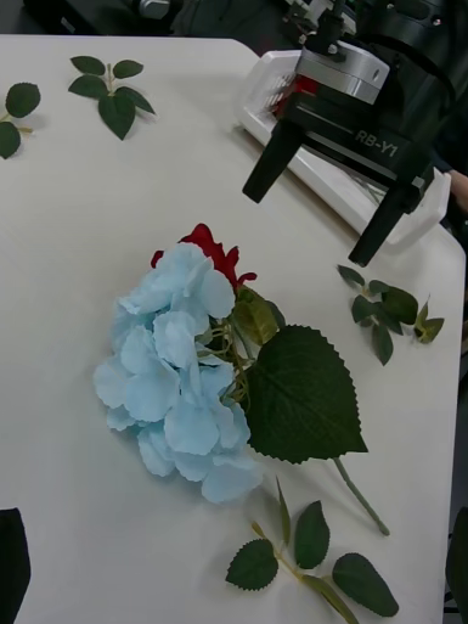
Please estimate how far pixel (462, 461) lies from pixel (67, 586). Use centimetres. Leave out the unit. 197.3
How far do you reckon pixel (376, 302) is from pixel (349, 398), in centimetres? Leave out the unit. 38.3
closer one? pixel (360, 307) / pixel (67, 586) pixel (67, 586)
